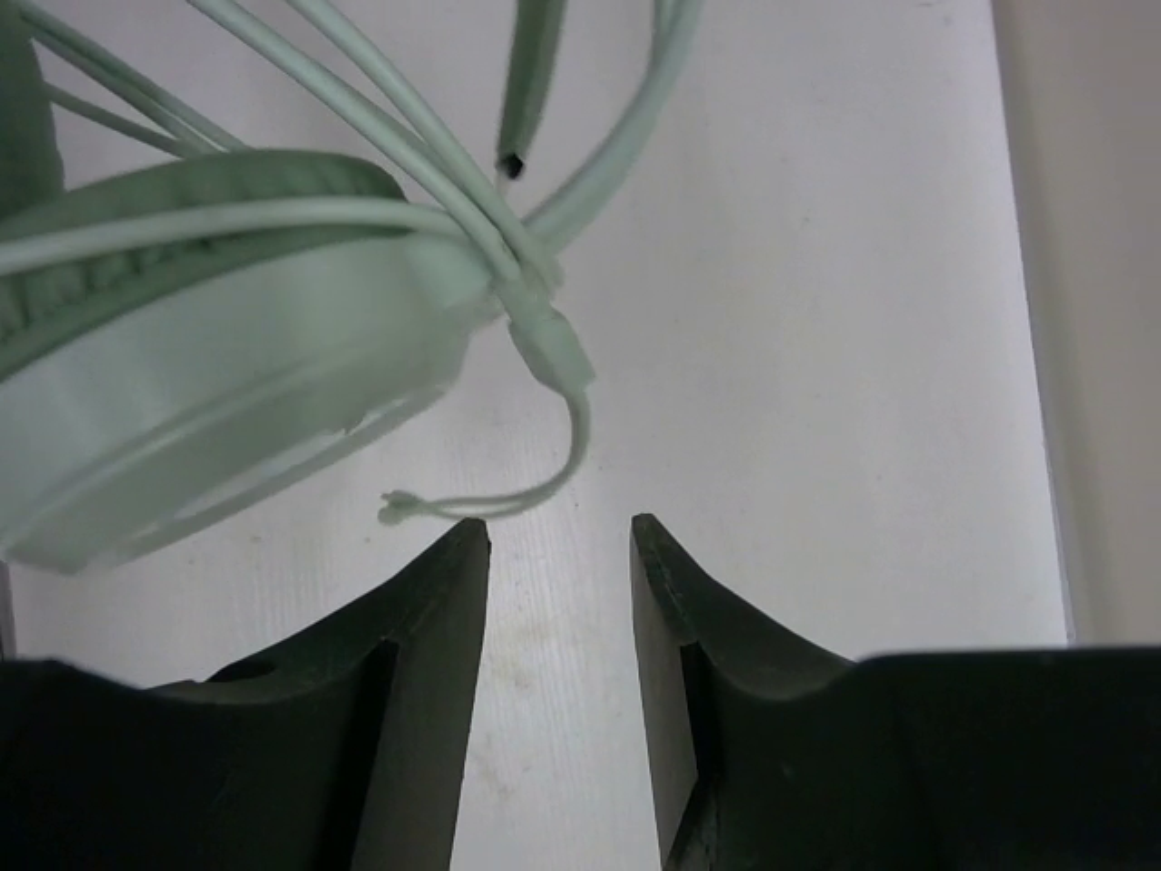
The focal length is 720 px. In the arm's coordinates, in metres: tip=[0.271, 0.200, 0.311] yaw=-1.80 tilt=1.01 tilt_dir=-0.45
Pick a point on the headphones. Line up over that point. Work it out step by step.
Headphones: pixel (227, 313)
Spot straight below the gripper: (417, 519)
Gap right in the picture ≈ -0.061 m
Gap up in the picture ≈ 0.036 m
Picture right, in the arm's axes = (cos(yaw), sin(yaw)) = (cos(-1.80), sin(-1.80)) = (-0.227, -0.974)
Picture up, in the arm's axes = (-sin(yaw), cos(yaw)) = (0.974, -0.227)
Move = gap right * picture right + gap up * picture up = -0.061 * (-0.227, -0.974) + 0.036 * (0.974, -0.227) = (0.049, 0.051) m
New position = tip + move = (0.271, 0.200) + (0.049, 0.051) = (0.320, 0.251) m
Length of the move = sqrt(0.049^2 + 0.051^2) = 0.071 m
Already lined up (within 0.02 m)? 0.071 >= 0.02, so no
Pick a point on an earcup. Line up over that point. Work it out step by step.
Earcup: pixel (55, 303)
Spot straight below the gripper: (417, 519)
Gap right in the picture ≈ -0.084 m
Gap up in the picture ≈ 0.036 m
Picture right, in the arm's axes = (cos(yaw), sin(yaw)) = (cos(-1.80), sin(-1.80)) = (-0.227, -0.974)
Picture up, in the arm's axes = (-sin(yaw), cos(yaw)) = (0.974, -0.227)
Move = gap right * picture right + gap up * picture up = -0.084 * (-0.227, -0.974) + 0.036 * (0.974, -0.227) = (0.054, 0.074) m
New position = tip + move = (0.271, 0.200) + (0.054, 0.074) = (0.325, 0.274) m
Length of the move = sqrt(0.054^2 + 0.074^2) = 0.092 m
Already lined up (within 0.02 m)? 0.092 >= 0.02, so no
